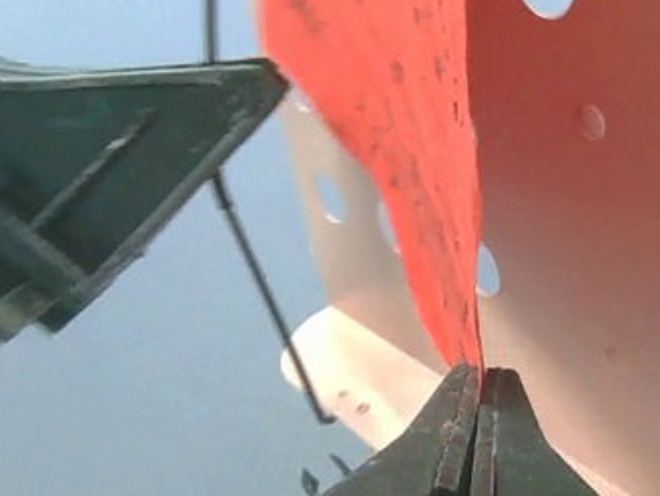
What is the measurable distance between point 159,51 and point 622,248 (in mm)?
564

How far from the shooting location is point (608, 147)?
18.2 centimetres

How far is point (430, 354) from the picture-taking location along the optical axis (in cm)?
30.3

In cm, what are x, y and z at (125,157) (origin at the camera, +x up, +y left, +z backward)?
(2.6, 5.6, -26.7)

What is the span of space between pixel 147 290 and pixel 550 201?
0.567 m

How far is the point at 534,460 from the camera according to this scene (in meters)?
0.095

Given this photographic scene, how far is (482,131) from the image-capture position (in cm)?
22.1

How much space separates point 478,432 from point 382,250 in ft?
0.630

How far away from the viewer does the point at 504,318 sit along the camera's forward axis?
24.8cm

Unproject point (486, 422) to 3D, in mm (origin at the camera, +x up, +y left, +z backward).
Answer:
(-22, -20, -110)

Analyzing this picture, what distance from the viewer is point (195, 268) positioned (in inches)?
29.82

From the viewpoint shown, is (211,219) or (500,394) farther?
(211,219)

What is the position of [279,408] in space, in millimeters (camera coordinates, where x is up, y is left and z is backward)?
(-149, 43, -831)

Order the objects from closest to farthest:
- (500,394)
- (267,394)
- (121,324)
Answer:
(500,394) < (121,324) < (267,394)

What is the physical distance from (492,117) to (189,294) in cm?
57.0

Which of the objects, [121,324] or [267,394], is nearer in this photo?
[121,324]

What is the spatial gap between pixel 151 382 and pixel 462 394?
2.168 ft

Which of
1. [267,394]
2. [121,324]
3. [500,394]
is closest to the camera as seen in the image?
[500,394]

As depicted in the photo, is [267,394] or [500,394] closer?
[500,394]

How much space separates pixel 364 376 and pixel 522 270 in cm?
10.4

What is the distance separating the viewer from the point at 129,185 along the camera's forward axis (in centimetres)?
26.9

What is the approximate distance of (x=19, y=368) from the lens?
27.52 inches

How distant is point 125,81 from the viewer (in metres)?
0.262
